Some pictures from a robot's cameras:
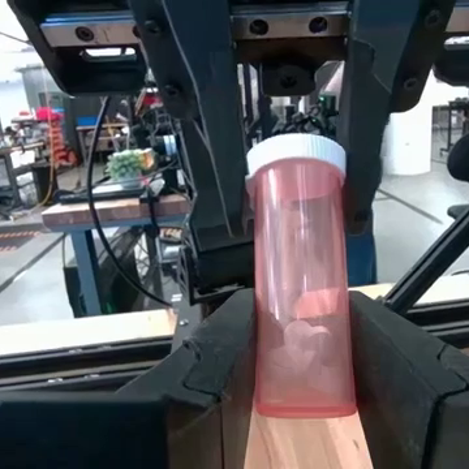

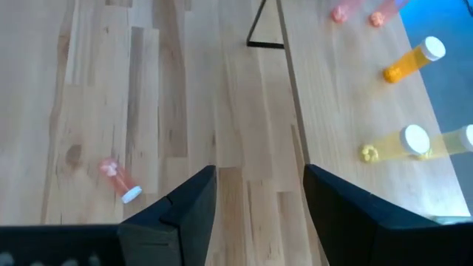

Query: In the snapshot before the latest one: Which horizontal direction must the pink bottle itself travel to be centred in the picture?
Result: left
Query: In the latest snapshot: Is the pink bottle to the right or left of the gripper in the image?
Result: left
